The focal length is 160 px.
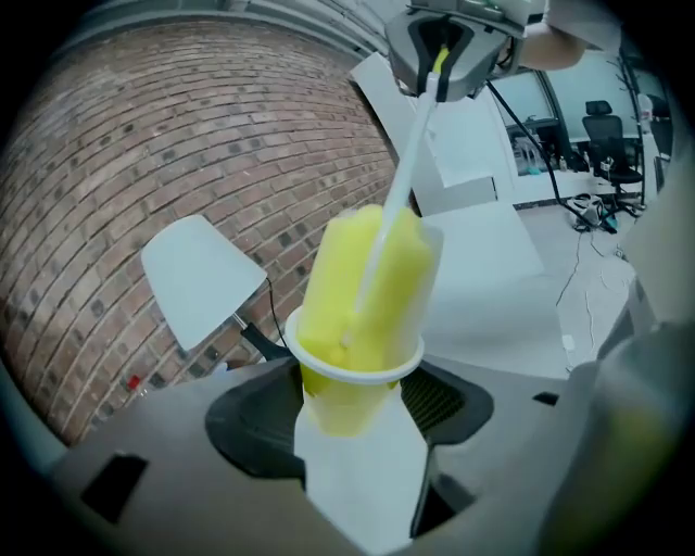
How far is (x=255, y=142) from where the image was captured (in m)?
0.432

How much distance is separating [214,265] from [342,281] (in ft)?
0.820

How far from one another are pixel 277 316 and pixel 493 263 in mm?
595

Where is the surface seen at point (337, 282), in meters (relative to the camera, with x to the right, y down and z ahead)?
(-0.004, 0.003, 0.063)

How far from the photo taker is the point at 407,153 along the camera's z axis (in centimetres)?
6.7

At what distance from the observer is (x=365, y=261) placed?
0.194ft

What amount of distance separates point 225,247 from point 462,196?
4.528 feet

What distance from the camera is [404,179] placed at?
69 mm

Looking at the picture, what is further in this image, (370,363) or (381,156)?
(381,156)

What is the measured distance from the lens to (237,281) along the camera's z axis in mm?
226

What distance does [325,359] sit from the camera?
68 millimetres

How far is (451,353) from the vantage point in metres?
0.211

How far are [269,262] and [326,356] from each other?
475 mm

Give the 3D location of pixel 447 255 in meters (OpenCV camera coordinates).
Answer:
(0.271, -0.053, 0.407)

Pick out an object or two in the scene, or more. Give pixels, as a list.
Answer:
- brush (363, 287)
- cup (417, 326)

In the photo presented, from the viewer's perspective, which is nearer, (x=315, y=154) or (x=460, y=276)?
(x=460, y=276)

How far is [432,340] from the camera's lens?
0.807 ft

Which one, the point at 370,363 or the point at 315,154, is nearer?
the point at 370,363
